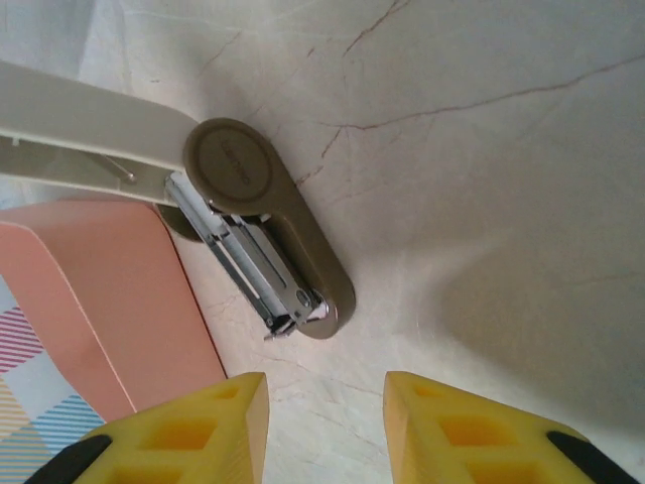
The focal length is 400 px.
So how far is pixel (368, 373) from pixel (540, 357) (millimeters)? That's roughly 54 millimetres.
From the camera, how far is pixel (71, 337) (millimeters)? Maybe 290 millimetres.
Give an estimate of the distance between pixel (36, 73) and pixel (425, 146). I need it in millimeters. Looks like 79 millimetres.
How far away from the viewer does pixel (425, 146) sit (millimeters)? Roughly 79 millimetres.
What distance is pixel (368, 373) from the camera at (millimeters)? Roughly 123 millimetres from the viewpoint.
